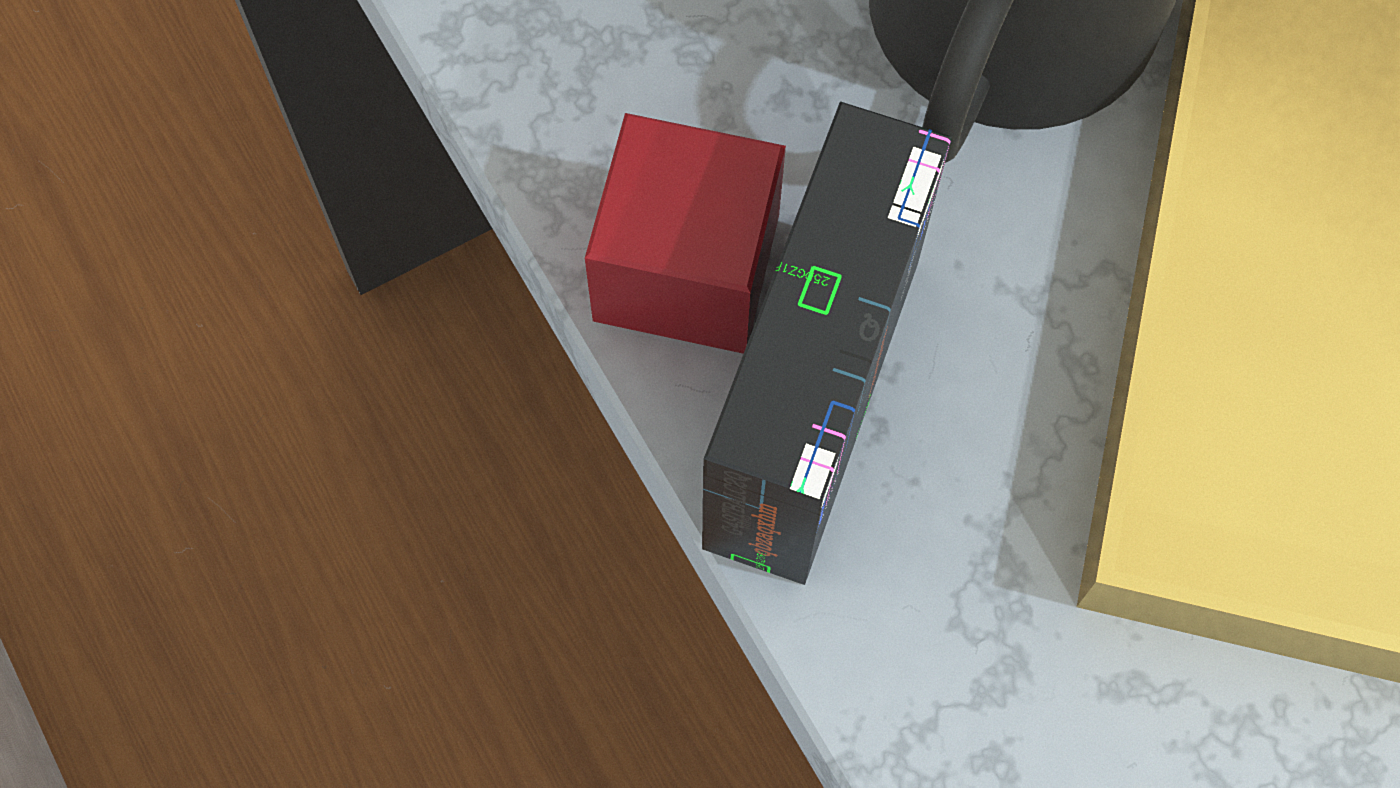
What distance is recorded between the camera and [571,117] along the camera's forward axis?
524mm

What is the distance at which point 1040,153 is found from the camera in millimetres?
520

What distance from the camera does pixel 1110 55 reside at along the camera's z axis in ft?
1.617

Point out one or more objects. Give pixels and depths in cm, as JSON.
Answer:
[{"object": "cube", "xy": [684, 232], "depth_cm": 46.4}]

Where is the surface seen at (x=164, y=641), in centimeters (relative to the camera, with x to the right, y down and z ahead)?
(-33.1, 15.3, 114.6)

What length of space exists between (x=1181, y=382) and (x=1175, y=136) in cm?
6.6

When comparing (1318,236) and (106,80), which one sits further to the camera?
(106,80)

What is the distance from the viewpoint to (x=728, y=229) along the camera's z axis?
46.4 centimetres

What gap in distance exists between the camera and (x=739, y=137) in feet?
1.554

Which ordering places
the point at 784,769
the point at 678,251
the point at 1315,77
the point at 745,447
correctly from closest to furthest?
the point at 745,447 → the point at 678,251 → the point at 1315,77 → the point at 784,769

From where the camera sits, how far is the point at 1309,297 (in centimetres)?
50.1

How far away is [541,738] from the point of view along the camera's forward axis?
1.126 metres

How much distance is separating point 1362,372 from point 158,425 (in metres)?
0.879

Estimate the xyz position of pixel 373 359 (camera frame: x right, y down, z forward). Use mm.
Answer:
(-214, -23, 1214)

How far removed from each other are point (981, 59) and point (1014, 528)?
12.1cm

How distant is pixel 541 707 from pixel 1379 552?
2.384ft

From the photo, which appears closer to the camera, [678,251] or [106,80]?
[678,251]

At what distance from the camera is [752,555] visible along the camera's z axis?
0.466 m
